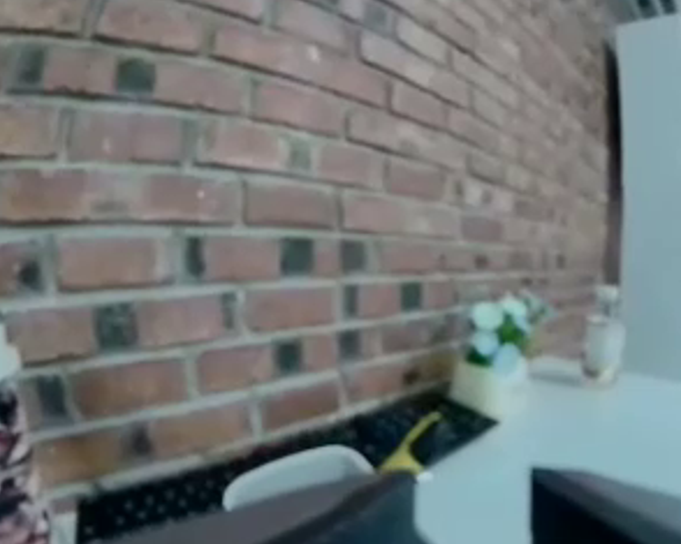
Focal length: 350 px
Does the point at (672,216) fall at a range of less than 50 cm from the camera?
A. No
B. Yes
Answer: A
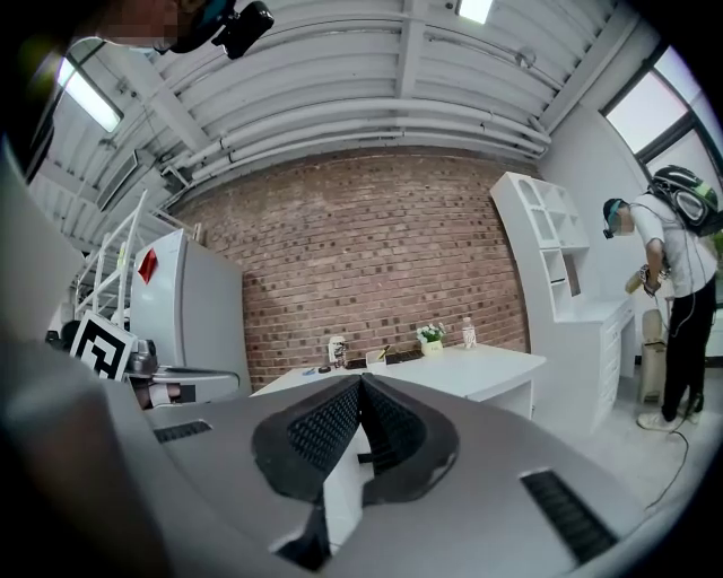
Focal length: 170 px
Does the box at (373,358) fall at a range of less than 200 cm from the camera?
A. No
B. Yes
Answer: B
